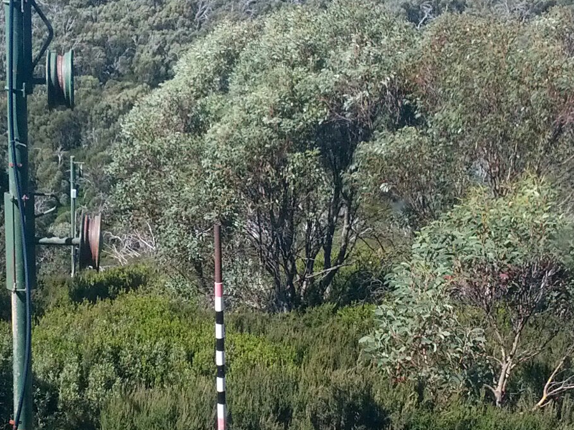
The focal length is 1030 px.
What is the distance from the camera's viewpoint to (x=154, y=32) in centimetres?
3715

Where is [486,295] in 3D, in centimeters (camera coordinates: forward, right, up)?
(1036, 196, -79)

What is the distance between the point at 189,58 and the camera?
52.0ft

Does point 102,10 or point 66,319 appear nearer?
point 66,319

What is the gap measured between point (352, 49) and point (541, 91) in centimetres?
250

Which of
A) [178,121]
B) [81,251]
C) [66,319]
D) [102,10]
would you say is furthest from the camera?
[102,10]

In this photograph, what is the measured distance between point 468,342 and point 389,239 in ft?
16.1

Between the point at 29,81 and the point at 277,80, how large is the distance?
8223mm

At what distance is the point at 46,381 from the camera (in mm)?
9481

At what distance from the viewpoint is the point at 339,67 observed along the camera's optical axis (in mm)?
13815

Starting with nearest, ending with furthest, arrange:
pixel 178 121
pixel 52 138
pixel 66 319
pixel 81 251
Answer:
1. pixel 81 251
2. pixel 66 319
3. pixel 178 121
4. pixel 52 138

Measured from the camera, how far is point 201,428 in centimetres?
829

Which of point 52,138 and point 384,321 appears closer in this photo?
point 384,321

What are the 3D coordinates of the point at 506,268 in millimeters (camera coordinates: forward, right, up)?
(10267, 2134, -528)

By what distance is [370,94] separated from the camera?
1369 cm

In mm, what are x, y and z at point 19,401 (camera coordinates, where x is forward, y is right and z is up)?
(5705, -1503, -1050)

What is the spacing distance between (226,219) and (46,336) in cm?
335

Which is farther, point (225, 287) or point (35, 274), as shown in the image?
point (225, 287)

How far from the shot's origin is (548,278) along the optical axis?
10.2 meters

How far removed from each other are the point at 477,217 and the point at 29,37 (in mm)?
6020

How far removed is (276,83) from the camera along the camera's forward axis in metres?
13.6

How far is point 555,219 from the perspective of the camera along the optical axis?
1019 centimetres

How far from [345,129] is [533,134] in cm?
244
